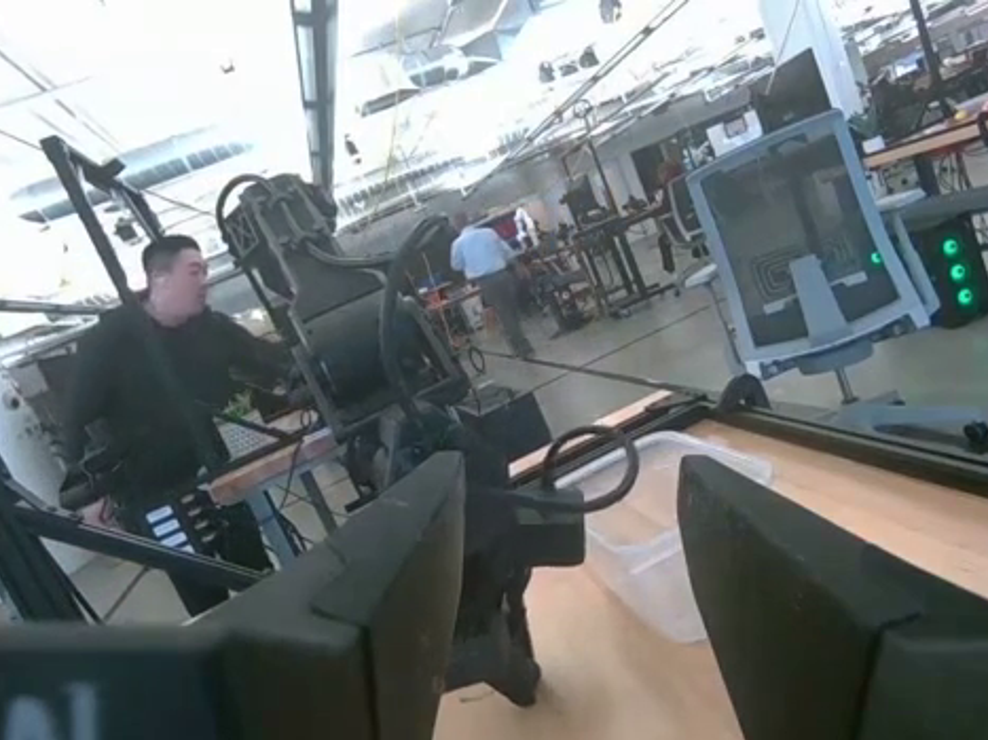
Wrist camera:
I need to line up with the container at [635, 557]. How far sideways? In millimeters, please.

64 mm to the right, roughly.

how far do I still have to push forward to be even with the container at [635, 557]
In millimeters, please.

Approximately 262 mm.

